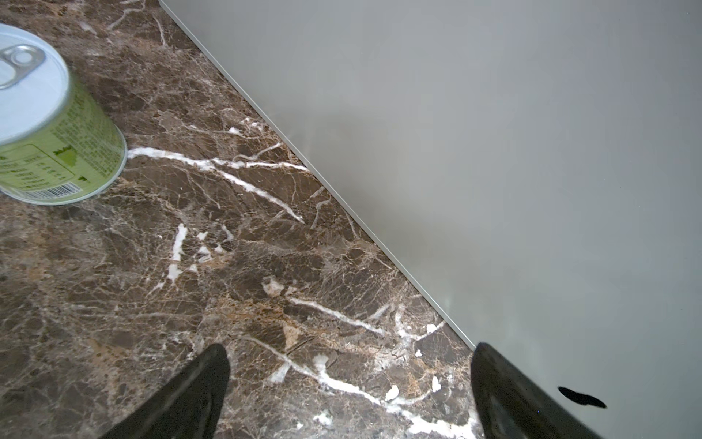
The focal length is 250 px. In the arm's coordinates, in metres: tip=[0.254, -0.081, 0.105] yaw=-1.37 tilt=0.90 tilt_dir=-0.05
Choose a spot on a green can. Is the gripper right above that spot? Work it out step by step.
Green can: pixel (62, 143)
Where the gripper would land: (305, 347)
Gap right in the picture ≈ -0.151 m
Gap up in the picture ≈ 0.103 m
Picture right, in the arm's axes = (cos(yaw), sin(yaw)) = (cos(-1.37), sin(-1.37)) = (0.199, -0.980)
Picture up, in the arm's axes = (-sin(yaw), cos(yaw)) = (0.980, 0.199)
Move = gap right · picture right + gap up · picture up = -0.151 · (0.199, -0.980) + 0.103 · (0.980, 0.199) = (0.071, 0.168) m
Target = tip + move = (0.254, -0.081) + (0.071, 0.168) = (0.325, 0.087) m
Distance to move = √(0.071² + 0.168²) = 0.182 m
Lined up (within 0.02 m)? 0.182 ≥ 0.02, so no
